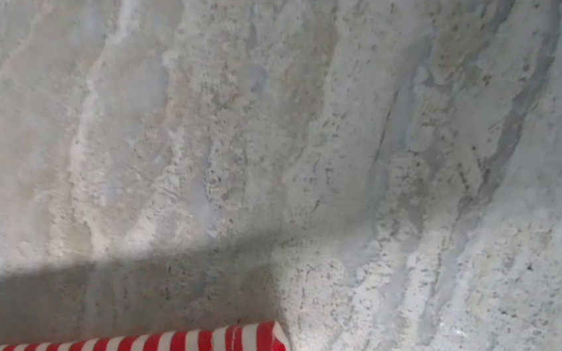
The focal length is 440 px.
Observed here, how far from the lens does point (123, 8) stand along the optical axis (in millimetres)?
138

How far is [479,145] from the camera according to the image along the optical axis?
14.4 centimetres

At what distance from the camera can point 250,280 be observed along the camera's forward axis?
145 mm

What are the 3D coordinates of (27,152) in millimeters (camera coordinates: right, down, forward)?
(-87, -8, 139)

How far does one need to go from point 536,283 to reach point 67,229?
146mm

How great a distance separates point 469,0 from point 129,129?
0.335 ft

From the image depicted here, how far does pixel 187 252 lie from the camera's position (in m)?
0.143

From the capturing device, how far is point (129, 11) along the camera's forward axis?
138 millimetres

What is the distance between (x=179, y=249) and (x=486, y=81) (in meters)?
0.099

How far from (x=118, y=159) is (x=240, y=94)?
0.144ft

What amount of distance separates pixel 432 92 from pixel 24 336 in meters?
0.154

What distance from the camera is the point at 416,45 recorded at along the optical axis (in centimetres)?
14.2

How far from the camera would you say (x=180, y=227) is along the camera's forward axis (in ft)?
0.468

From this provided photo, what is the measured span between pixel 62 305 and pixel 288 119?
9.8cm

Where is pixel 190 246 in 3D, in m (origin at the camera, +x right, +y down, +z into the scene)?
(-0.031, 0.022, 0.143)

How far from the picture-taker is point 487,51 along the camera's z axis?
143 mm

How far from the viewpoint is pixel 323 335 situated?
0.482 ft

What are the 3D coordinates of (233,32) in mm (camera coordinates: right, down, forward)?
(-16, -39, 140)
